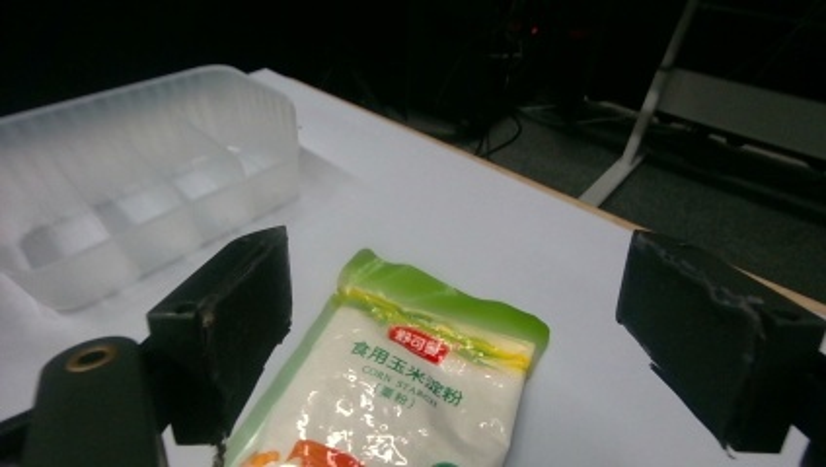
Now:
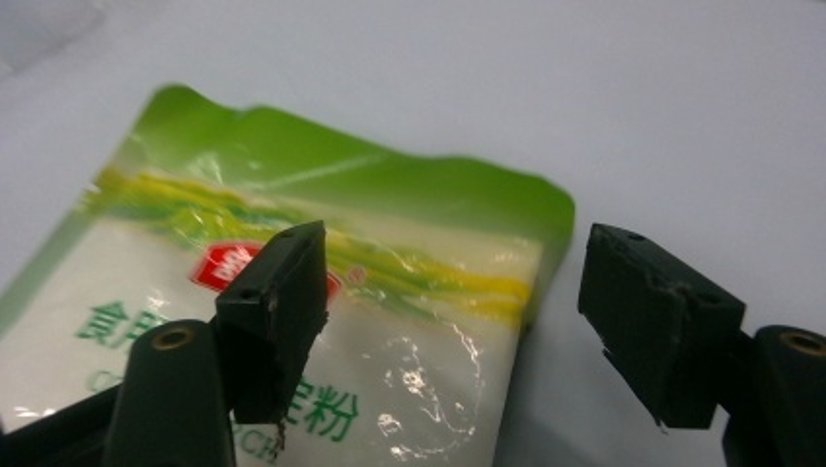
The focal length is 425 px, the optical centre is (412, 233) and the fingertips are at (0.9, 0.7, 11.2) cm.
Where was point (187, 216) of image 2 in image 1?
[379, 311]
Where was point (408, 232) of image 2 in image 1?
[477, 331]
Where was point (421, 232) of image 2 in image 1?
[482, 332]
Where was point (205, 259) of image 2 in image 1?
[392, 331]
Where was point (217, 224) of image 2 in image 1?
[393, 316]
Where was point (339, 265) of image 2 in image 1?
[449, 341]
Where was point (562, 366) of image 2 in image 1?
[539, 415]
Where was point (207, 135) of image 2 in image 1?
[378, 273]
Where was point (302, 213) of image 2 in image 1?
[429, 317]
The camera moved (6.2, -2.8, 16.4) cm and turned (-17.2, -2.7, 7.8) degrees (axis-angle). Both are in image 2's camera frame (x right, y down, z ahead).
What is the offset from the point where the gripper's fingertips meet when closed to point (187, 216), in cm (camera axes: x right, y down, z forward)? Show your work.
In image 1: (379, 311)
Lens distortion: small
With the camera's turn undone = (379, 311) rotated by (17.2, 2.7, -7.8) degrees = (402, 185)
Parallax in x = 402 − 187 = 215 px
Pixels from centre = 402 − 412 = -10 px
Depth = (focal length × move right − pixels from centre × move ahead) ÷ parallax = (425 × 6.2 − (-10) × 16.4) ÷ 215 = (2635 − (-164)) ÷ 215 = 2799 ÷ 215 = 13.0 cm
Right of the camera = (x − centre x) × depth ÷ focal length = (187 − 412) × 13.0 ÷ 425 = -6.9 cm
Down from the camera = (y − centre y) × depth ÷ focal length = (216 − 233) × 13.0 ÷ 425 = -0.5 cm
Offset = (right, down, depth) − fingertips = (-6.9, -0.5, 13.0) − (0.9, 0.7, 11.2) = (-7.8, -1.2, 1.8) cm
Between the fingers? no
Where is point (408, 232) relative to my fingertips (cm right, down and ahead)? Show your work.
In image 1: (477, 331)
Lens distortion: small
With the camera's turn undone = (477, 331) rotated by (17.2, 2.7, -7.8) degrees = (500, 191)
Parallax in x = 500 − 408 = 92 px
Pixels from centre = 500 − 412 = 88 px
Depth = (focal length × move right − pixels from centre × move ahead) ÷ parallax = (425 × 6.2 − 88 × 16.4) ÷ 92 = (2635 − 1443.2) ÷ 92 = 1191.8 ÷ 92 = 13.0 cm
Right of the camera = (x − centre x) × depth ÷ focal length = (408 − 412) × 13.0 ÷ 425 = -0.1 cm
Down from the camera = (y − centre y) × depth ÷ focal length = (232 − 233) × 13.0 ÷ 425 = 0.0 cm
Offset = (right, down, depth) − fingertips = (-0.1, 0.0, 13.0) − (0.9, 0.7, 11.2) = (-1.0, -0.7, 1.8) cm
Between the fingers? no
